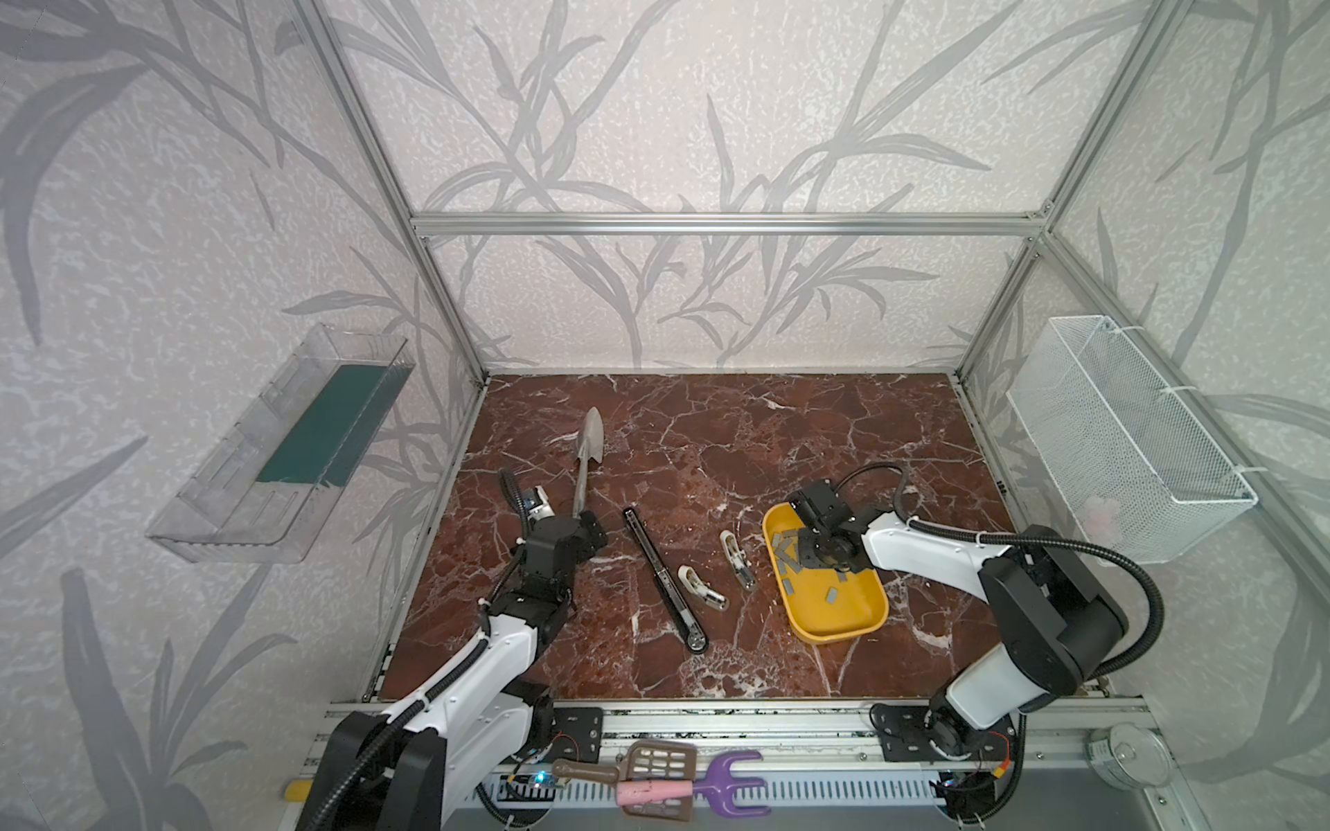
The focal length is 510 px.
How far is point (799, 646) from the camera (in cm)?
84.2
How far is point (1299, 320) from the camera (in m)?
0.587
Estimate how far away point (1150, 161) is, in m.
0.774
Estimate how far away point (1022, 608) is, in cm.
45.8
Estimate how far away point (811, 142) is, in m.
0.878
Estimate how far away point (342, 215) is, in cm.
81.0
